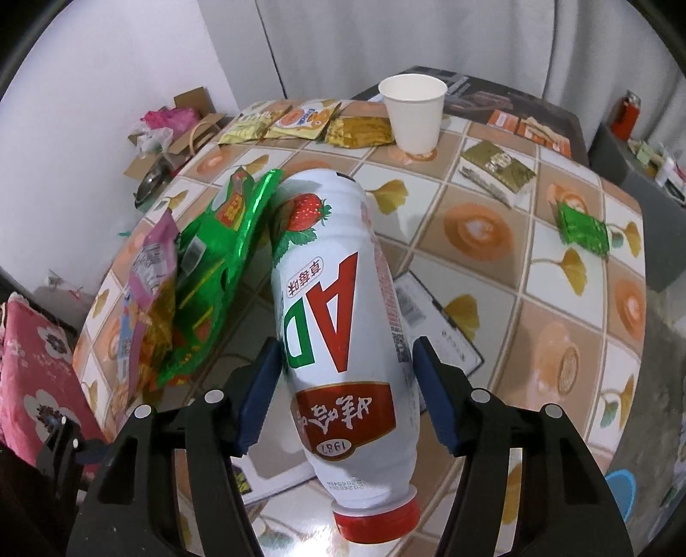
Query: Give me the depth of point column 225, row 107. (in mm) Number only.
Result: 902
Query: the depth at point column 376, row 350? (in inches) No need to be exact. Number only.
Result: 4
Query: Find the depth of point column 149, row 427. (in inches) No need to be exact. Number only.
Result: 2
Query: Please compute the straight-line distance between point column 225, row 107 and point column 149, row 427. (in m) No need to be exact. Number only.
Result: 1.29
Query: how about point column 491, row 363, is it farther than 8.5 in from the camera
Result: No
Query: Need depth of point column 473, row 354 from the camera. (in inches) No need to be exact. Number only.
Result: 6
